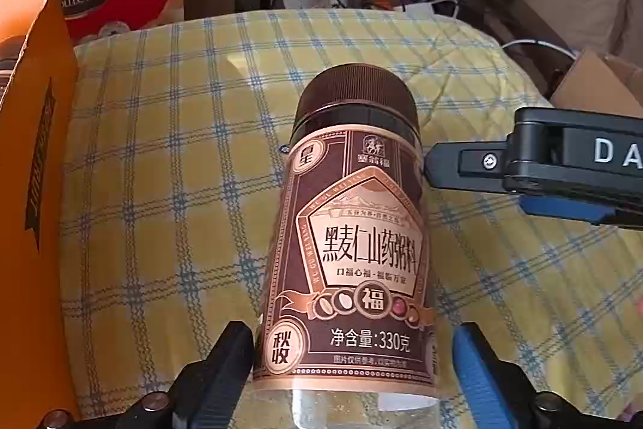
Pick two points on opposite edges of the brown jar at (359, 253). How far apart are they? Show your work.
Real size ≈ 5.3 cm
Opposite edges: (271, 255), (429, 253)
Size in pixels = √((429 − 271)² + (255 − 253)²) = 158 px
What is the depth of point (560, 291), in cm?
19.5
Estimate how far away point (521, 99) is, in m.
0.295
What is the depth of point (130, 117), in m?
0.198
